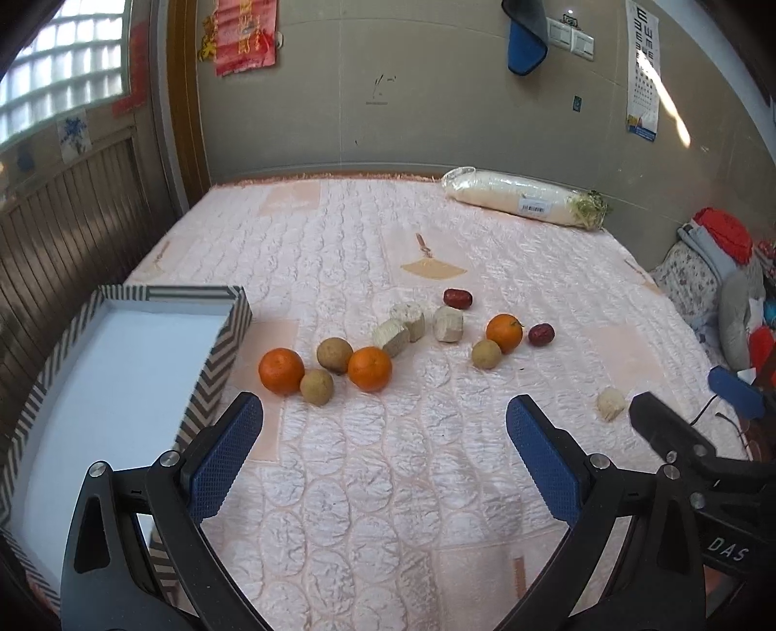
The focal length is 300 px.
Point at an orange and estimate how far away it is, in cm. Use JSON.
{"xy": [282, 370], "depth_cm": 19.9}
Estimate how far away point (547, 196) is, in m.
0.429
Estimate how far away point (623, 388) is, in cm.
21.7
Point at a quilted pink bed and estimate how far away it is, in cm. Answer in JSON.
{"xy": [388, 510], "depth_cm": 15.5}
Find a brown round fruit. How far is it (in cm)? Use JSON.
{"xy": [316, 386], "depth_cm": 19.8}
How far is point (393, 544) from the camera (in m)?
0.139
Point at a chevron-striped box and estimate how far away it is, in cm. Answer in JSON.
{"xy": [214, 369], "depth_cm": 19.4}
